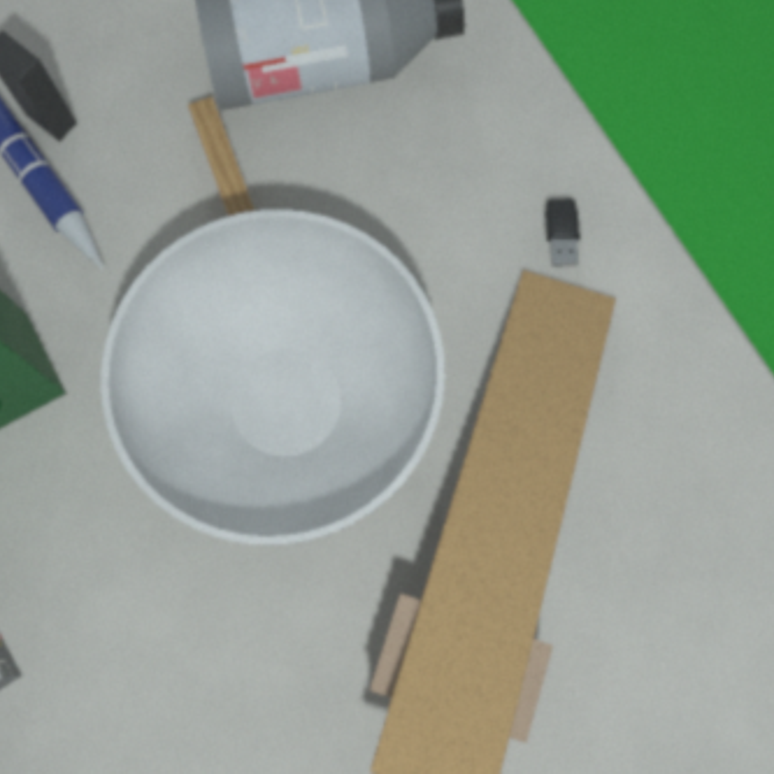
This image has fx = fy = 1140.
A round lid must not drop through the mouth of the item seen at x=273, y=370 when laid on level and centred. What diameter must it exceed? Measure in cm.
13
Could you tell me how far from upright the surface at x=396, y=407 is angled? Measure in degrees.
41
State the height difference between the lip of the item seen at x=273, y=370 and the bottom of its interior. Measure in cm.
6
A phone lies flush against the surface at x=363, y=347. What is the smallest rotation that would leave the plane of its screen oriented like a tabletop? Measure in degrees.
42
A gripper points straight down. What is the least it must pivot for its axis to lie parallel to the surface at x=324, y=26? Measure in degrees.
60
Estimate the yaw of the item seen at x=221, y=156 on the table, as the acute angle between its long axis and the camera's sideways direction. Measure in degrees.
69
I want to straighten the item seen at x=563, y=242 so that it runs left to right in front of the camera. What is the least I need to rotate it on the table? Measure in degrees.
88
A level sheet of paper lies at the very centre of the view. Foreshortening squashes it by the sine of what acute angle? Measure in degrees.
77
